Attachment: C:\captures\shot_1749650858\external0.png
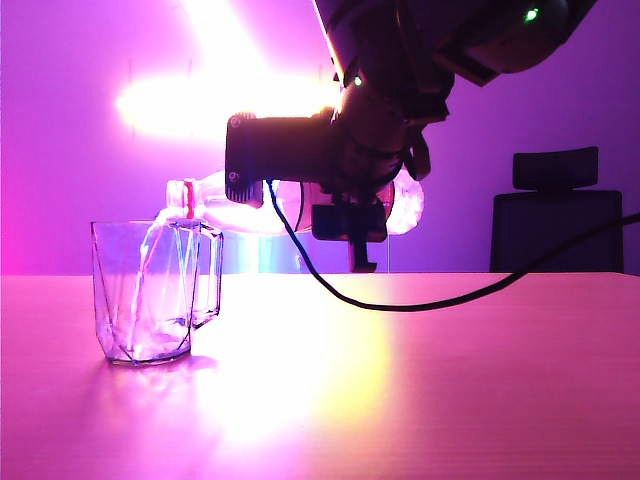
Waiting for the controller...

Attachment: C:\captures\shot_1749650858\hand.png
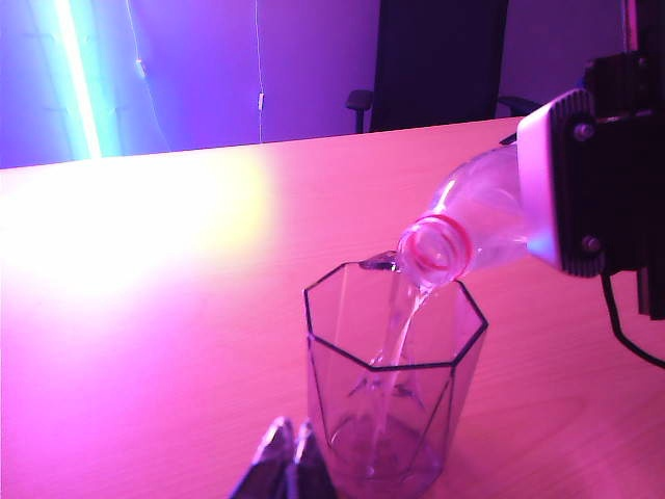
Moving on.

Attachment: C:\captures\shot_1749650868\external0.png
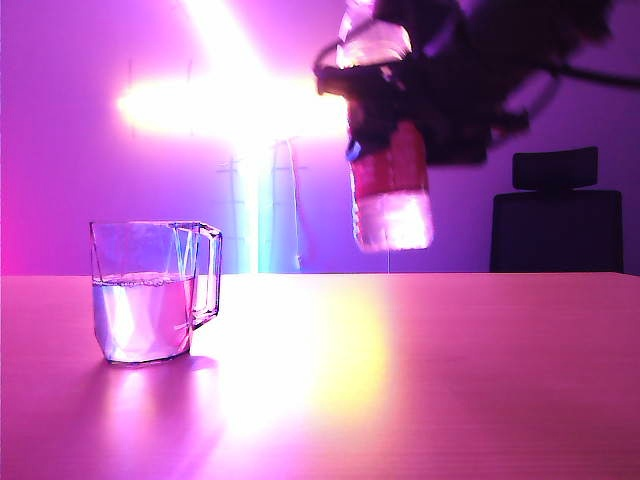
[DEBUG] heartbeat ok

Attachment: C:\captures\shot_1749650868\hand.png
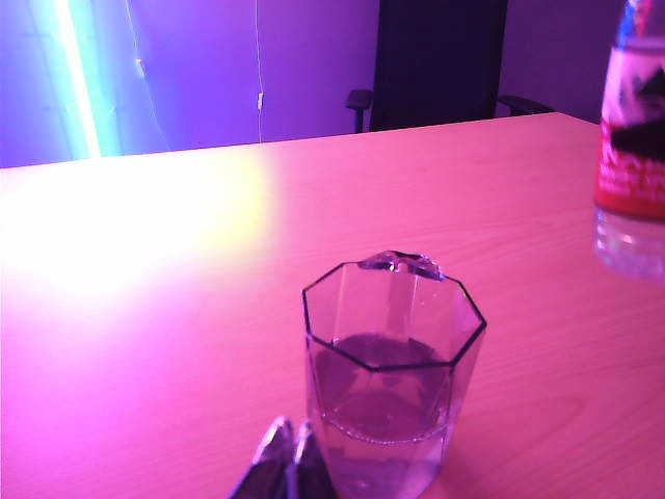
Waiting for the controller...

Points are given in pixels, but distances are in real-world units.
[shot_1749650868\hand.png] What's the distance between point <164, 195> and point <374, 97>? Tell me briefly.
About 4.5 feet apart.
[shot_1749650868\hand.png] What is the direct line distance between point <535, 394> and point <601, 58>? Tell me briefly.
Estimated: 8.2 feet.
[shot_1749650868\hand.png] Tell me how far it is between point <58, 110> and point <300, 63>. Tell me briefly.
It comes to 2.8 feet.
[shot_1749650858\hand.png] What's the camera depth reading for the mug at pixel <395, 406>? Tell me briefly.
Estimated at 0.6 feet.
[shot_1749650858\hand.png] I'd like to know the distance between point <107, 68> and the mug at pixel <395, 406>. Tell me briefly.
Straight line: 5.8 feet.
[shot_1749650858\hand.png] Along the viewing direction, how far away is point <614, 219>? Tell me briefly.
About 0.6 feet from the camera.
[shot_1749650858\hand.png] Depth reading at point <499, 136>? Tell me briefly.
I'd estimate 2.6 feet.
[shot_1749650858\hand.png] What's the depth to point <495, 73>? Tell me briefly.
5.6 feet.
